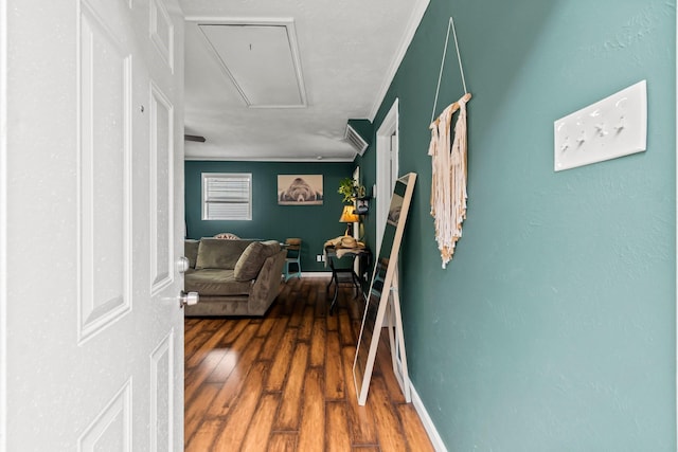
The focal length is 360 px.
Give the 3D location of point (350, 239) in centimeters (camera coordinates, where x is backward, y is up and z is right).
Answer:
(-438, -17, 14)

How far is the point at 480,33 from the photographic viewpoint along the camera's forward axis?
127 cm

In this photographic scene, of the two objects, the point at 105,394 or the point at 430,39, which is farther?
the point at 430,39

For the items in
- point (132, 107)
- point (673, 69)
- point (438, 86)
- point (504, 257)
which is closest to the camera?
point (673, 69)

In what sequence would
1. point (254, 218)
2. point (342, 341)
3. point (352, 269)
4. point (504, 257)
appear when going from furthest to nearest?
point (254, 218), point (352, 269), point (342, 341), point (504, 257)

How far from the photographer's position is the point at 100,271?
2.27ft

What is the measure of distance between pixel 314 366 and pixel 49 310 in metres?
2.37

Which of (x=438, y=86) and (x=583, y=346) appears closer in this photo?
(x=583, y=346)

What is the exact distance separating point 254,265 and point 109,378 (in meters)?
3.31

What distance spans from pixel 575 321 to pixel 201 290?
3856 mm

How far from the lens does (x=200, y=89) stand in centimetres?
333

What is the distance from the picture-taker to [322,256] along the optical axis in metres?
7.19

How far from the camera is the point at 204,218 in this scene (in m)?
7.13

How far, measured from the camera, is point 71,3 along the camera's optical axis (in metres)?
0.58

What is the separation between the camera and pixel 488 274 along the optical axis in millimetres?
1220

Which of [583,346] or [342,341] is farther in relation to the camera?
[342,341]

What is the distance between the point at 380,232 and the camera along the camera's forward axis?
145 inches

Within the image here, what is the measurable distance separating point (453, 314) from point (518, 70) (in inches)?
38.7

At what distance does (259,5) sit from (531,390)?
218 centimetres

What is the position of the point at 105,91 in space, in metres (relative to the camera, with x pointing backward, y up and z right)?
(-0.72, 0.27, -0.46)

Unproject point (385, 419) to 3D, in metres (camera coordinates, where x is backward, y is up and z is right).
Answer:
(-1.98, -1.07, 0.25)

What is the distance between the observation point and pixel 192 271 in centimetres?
457

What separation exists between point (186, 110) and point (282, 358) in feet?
9.39
